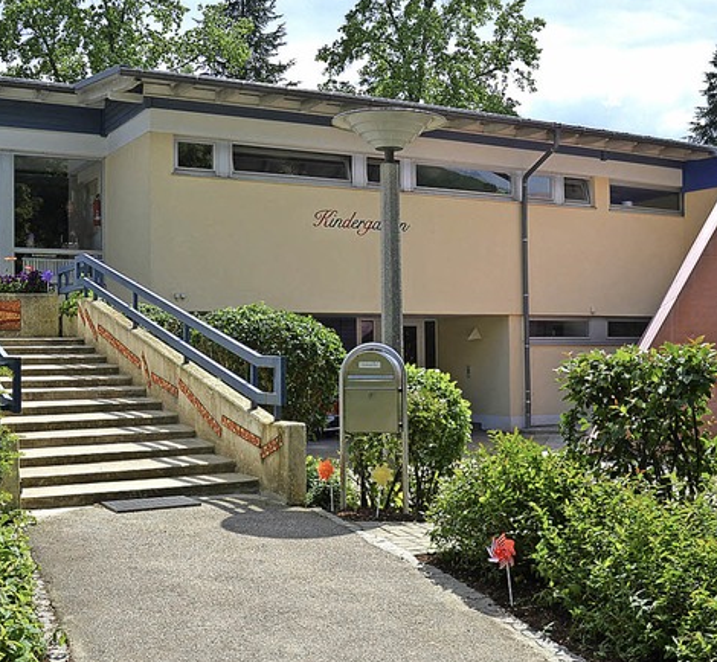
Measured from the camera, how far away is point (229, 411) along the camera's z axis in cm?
991

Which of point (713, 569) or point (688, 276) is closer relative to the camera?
point (713, 569)

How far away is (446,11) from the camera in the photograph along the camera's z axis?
3288cm

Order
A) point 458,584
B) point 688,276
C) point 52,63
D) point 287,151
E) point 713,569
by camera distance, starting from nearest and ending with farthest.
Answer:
point 713,569 → point 458,584 → point 688,276 → point 287,151 → point 52,63

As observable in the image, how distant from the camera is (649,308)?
21185mm

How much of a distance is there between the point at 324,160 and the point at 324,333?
5453mm

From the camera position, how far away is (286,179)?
16513 mm

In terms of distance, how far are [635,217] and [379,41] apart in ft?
48.1

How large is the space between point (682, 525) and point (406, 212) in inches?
495

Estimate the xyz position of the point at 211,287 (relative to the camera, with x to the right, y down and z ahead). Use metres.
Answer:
(-2.26, -0.67, 15.80)

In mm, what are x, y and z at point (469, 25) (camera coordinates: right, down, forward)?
(3518, -9726, 32895)

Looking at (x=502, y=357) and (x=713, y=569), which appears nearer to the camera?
(x=713, y=569)

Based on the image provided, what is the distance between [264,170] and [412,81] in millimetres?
17047

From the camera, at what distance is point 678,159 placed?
70.3 ft

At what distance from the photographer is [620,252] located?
816 inches

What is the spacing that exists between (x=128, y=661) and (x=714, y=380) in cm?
460

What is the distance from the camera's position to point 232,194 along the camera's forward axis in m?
15.9

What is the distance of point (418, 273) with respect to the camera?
17960 millimetres

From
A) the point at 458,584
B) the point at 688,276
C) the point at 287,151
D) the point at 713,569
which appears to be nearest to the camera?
the point at 713,569

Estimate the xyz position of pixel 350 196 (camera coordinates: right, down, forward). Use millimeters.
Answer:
(-140, -2242, 17131)

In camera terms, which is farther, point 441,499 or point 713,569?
point 441,499

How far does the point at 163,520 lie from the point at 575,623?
3.62 metres

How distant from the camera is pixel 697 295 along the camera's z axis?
1323 cm
